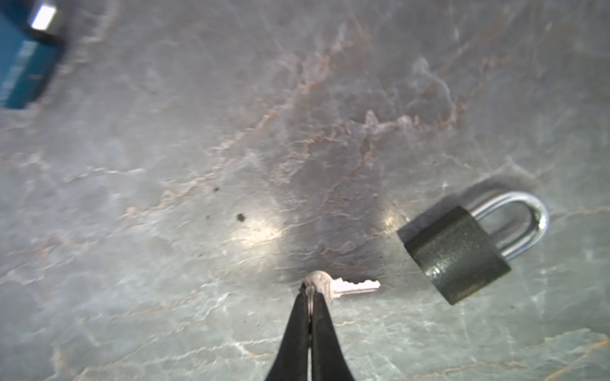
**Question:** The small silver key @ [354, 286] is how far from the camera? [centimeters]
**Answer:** 10.8 cm

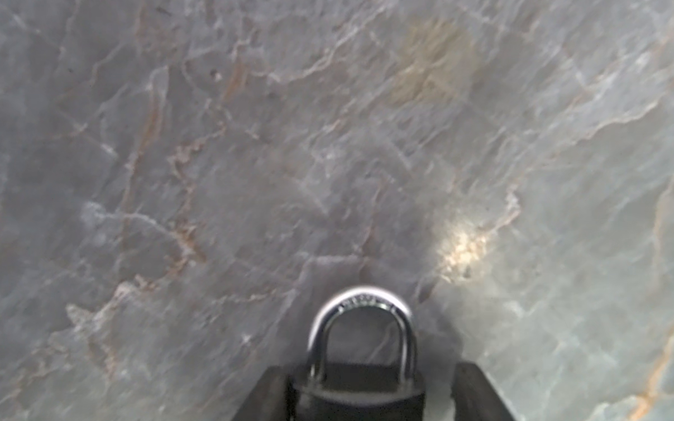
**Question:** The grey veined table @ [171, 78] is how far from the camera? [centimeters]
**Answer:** 8.6 cm

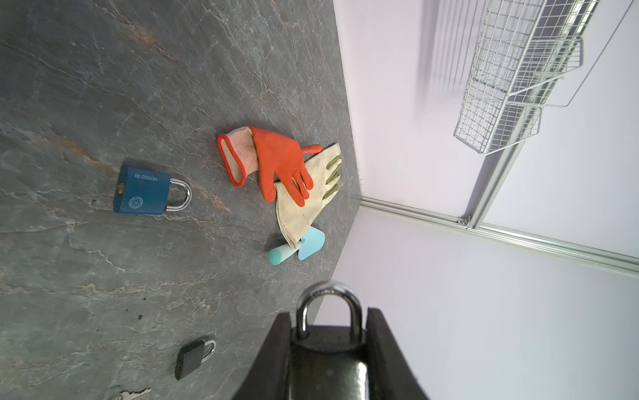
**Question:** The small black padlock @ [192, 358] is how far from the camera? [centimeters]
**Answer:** 27.9 cm

